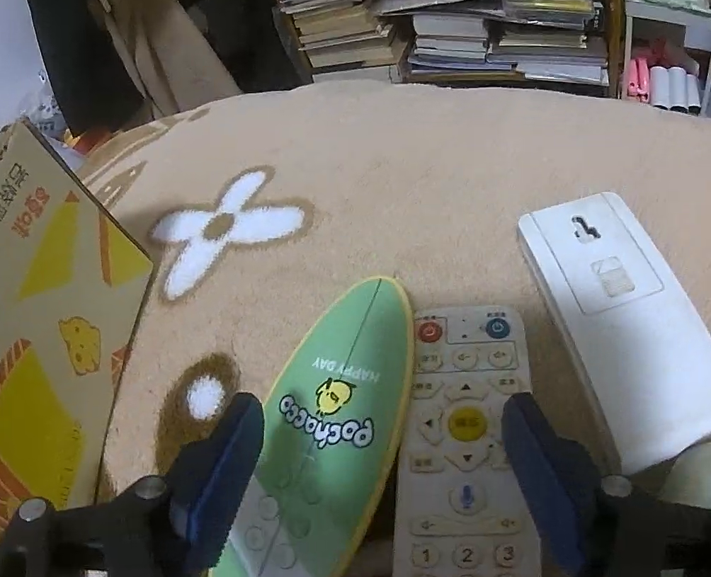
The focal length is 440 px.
The depth of the spot at x=158, y=158 is 32.6cm.
From the viewpoint of this photo, the spot at x=200, y=83 is 89.6cm away.
Looking through the camera, the spot at x=141, y=484 is about 7.6cm away.
Between the spot at x=241, y=325 and the spot at x=413, y=295, the distance is 7.6cm.
The camera is separated from the spot at x=413, y=295 by 17.3cm.
Between the spot at x=392, y=274 and the spot at x=515, y=452, the one that comes first in depth is the spot at x=515, y=452.
In camera coordinates, the spot at x=241, y=325 has a depth of 18.7cm.
